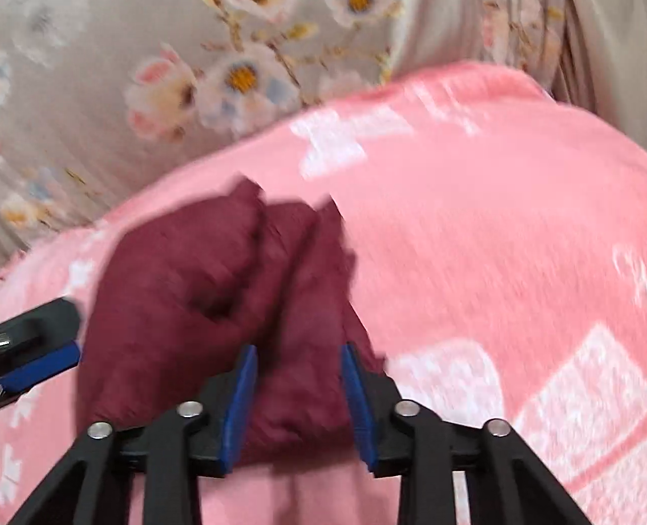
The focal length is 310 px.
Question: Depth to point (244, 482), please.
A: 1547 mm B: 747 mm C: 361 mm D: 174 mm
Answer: D

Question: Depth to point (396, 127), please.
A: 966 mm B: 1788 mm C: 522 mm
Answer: C

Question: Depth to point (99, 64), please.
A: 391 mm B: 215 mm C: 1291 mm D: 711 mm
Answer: A

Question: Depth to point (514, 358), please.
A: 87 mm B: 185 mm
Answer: B

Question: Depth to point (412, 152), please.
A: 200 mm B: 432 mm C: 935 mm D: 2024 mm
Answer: B

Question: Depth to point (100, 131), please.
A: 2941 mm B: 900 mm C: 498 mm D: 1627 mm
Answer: C

